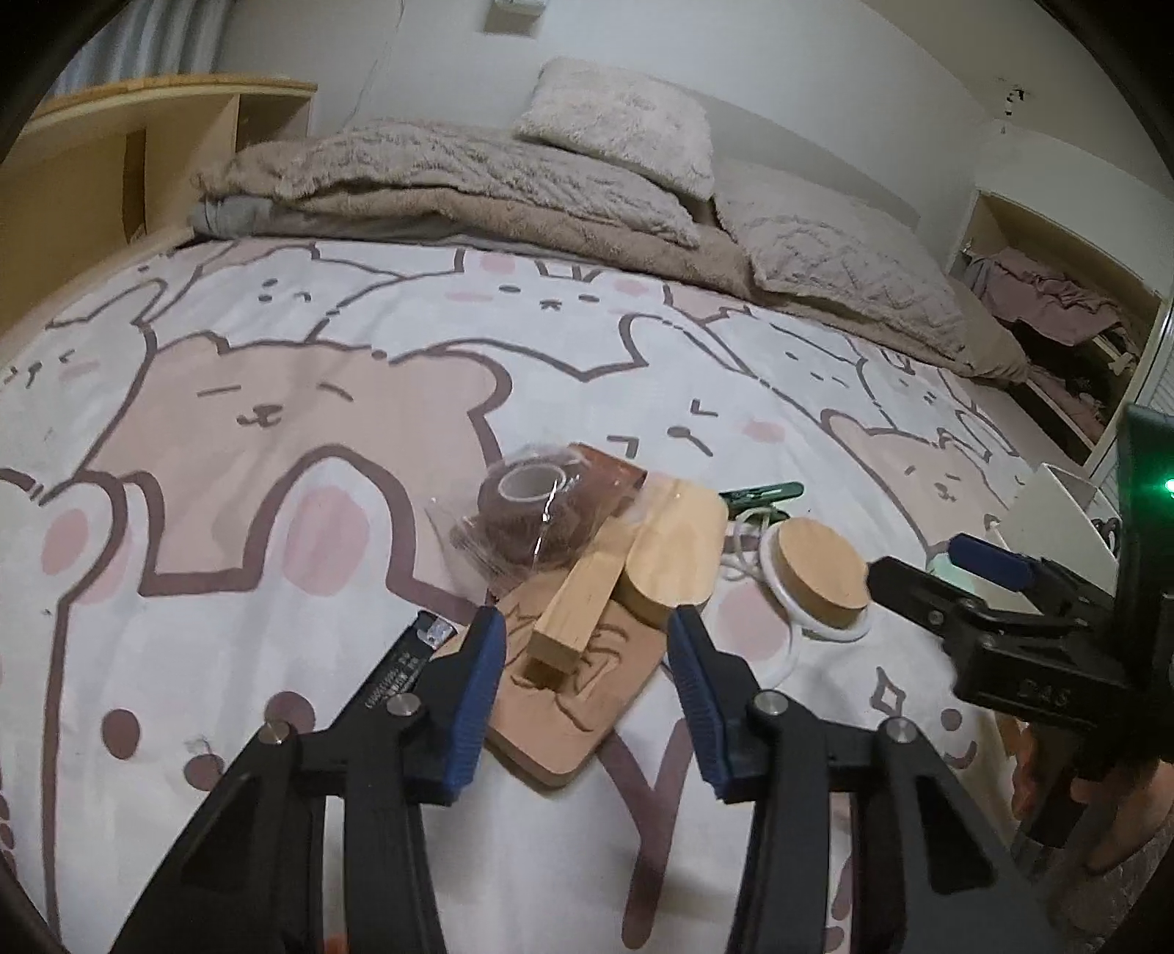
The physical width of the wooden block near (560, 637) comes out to 0.7 in.
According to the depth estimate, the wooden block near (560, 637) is 5.4 in from the camera.
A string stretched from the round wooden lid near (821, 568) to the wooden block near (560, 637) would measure 5.9 in.
